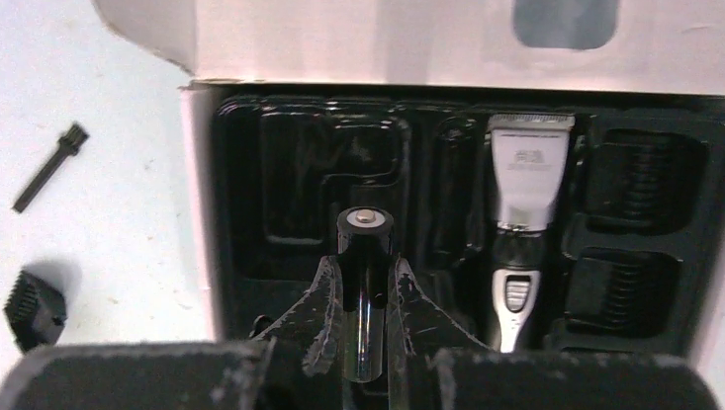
Question: distance camera the spot at pixel (634, 76)
Use inches.
Answer: About 7.3 inches.

Question: Compute the depth difference, the spot at pixel (717, 232) minus the spot at pixel (264, 390). Use inches.
Answer: The spot at pixel (717, 232) is farther by 6.8 inches.

Question: The spot at pixel (367, 269) — depth, in inches?
Answer: Close to 5.1 inches.

Question: The spot at pixel (261, 106) — depth, in inches?
Answer: The camera is 8.1 inches from the spot at pixel (261, 106).

Question: How distant is the spot at pixel (264, 390) from the spot at pixel (394, 118), in inches?
Answer: About 7.6 inches.

